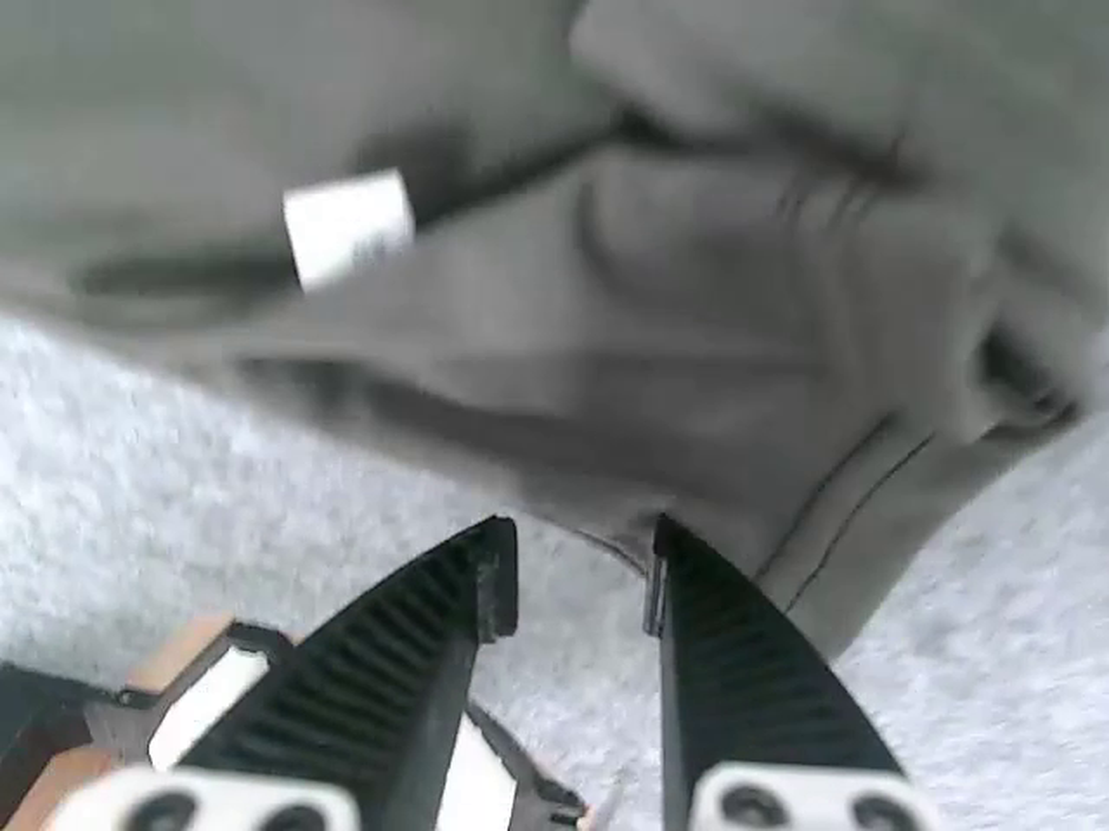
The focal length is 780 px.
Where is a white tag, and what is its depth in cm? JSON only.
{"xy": [345, 227], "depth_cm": 13.5}
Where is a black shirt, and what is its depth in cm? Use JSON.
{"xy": [693, 345], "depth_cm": 14.0}
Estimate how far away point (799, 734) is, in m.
0.09
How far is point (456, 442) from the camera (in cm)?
15.4
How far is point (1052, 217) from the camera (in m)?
0.12
